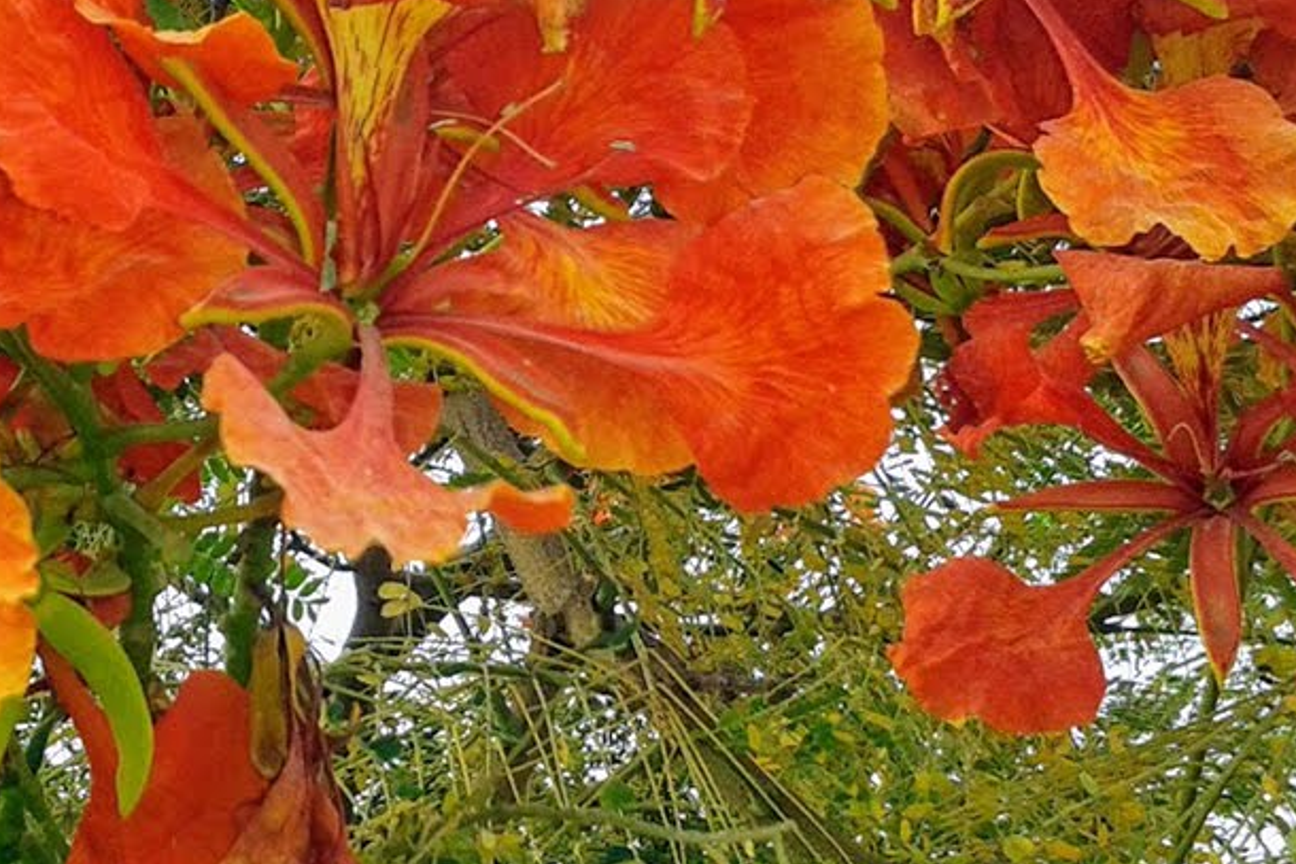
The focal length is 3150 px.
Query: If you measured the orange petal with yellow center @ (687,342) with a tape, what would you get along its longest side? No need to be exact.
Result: Around 7 centimetres long.
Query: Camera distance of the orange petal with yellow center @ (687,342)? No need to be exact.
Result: Its depth is about 40 centimetres.
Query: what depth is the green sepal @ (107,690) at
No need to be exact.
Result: About 38 centimetres from the camera.
